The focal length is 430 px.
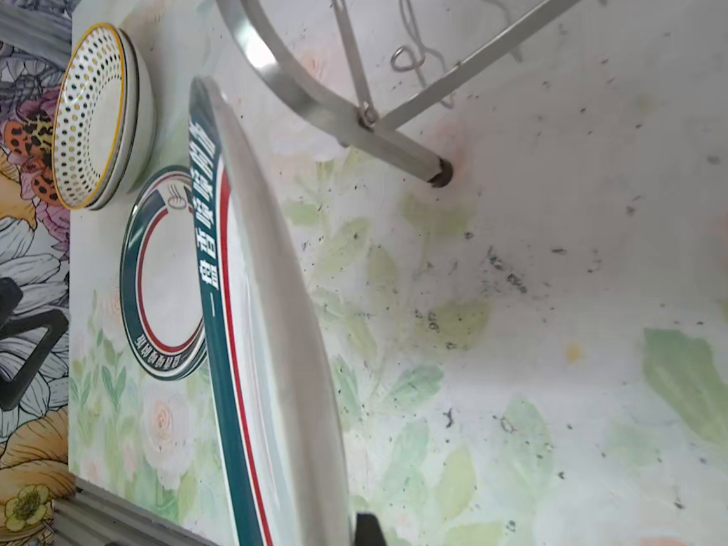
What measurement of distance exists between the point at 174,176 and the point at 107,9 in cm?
37.6

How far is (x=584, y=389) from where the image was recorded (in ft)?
0.716

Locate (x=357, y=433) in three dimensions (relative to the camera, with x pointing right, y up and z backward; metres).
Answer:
(-0.005, -0.107, -0.300)

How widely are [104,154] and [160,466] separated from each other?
1.178 feet

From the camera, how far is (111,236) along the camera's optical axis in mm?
569

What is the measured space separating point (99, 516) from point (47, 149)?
56.9 centimetres

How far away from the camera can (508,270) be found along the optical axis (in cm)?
24.5

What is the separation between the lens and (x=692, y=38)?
20.5cm

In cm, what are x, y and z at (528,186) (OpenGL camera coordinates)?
(8.9, 4.4, -24.2)

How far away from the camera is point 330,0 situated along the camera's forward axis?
34.4 centimetres

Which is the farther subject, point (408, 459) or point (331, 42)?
point (331, 42)

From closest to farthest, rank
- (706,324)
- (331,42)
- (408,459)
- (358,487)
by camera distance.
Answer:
1. (706,324)
2. (408,459)
3. (358,487)
4. (331,42)

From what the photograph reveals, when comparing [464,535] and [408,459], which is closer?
[464,535]

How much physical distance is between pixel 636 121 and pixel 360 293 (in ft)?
0.595

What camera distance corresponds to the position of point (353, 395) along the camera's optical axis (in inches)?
11.97

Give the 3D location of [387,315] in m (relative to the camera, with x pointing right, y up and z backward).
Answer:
(0.015, -0.028, -0.292)

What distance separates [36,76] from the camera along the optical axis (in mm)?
726

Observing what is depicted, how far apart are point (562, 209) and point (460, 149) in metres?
0.070

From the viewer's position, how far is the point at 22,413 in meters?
0.637

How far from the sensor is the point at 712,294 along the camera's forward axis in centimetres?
19.3

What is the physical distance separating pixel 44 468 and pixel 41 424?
6.6 cm

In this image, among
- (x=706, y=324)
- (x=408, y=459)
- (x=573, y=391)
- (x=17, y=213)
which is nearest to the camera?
(x=706, y=324)

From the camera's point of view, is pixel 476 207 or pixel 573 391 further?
pixel 476 207
